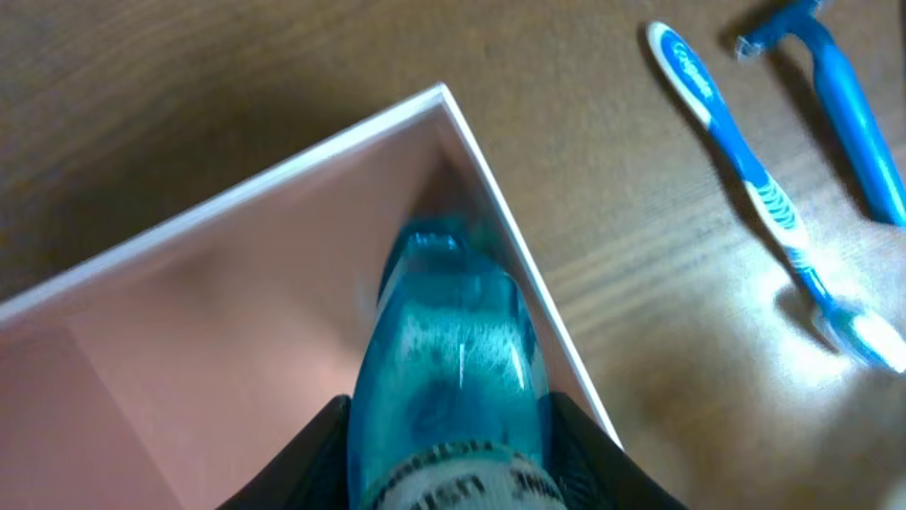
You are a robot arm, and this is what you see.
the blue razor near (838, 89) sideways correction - right by 6.4 in
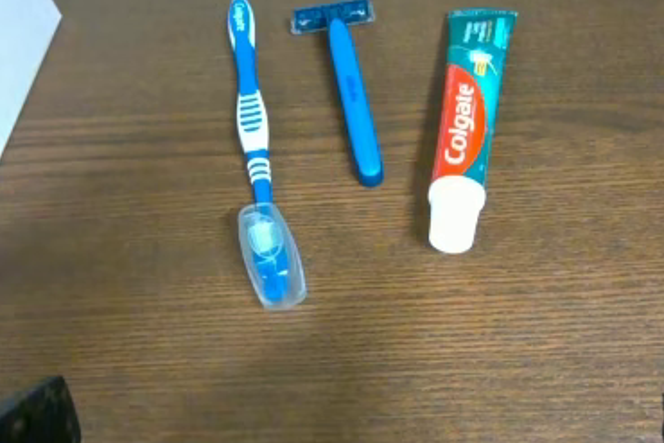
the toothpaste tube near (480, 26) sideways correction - right by 2.4 in
